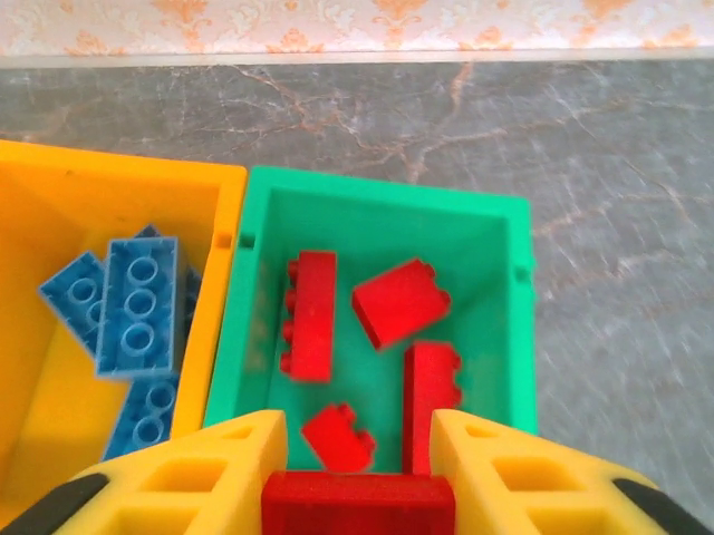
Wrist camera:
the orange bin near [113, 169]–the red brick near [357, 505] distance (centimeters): 17.2
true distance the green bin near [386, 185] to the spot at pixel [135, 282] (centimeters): 12.1
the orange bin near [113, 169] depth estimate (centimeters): 18.5
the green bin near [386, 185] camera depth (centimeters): 18.6
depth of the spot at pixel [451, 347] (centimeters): 21.2
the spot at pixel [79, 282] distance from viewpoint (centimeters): 22.1
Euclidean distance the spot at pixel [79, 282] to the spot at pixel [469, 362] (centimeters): 19.8
